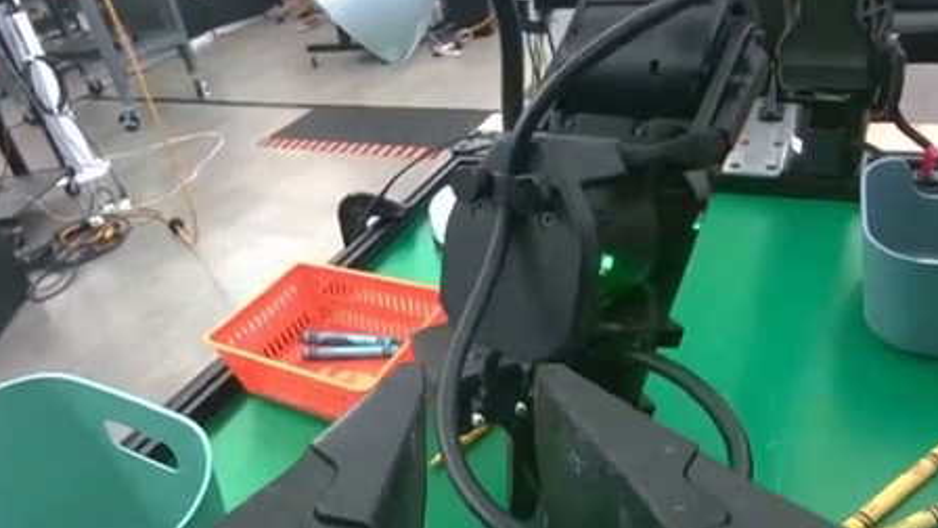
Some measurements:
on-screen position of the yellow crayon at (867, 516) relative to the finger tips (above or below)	below
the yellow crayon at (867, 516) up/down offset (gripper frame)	down by 17.4 cm
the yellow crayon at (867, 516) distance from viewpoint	33.7 cm
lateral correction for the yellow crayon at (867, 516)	right
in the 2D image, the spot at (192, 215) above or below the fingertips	above
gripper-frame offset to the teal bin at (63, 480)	left by 21.8 cm; down by 19.0 cm; forward by 22.9 cm
